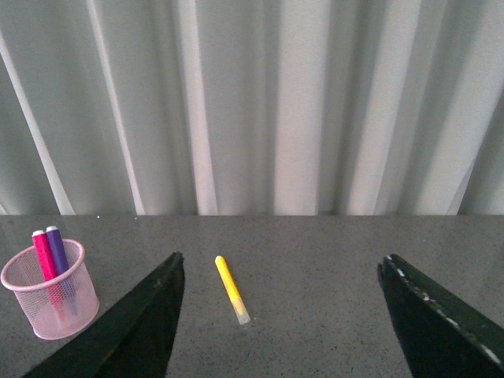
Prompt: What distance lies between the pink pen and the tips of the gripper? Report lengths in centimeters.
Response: 40.8

